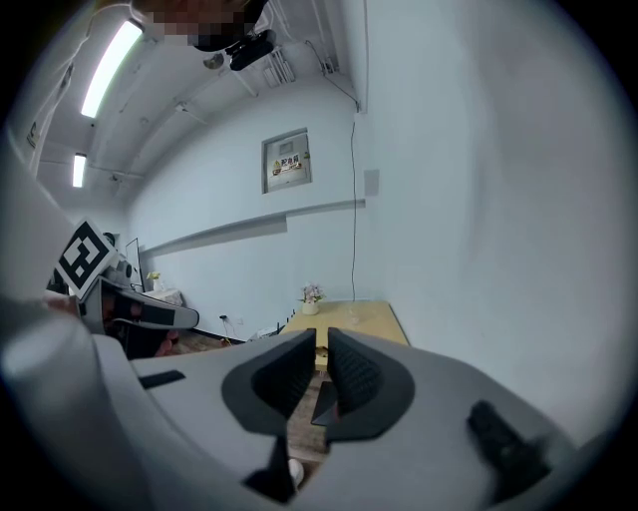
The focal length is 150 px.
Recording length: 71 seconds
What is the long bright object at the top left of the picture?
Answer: A ceiling light
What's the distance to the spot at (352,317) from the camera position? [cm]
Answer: 83.9 cm
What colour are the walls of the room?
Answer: The walls are white.
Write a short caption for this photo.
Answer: A fisheye view from a gripper shows its dark jaws in front of a table in a white-walled room.
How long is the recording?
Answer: The recording is 71 seconds long.
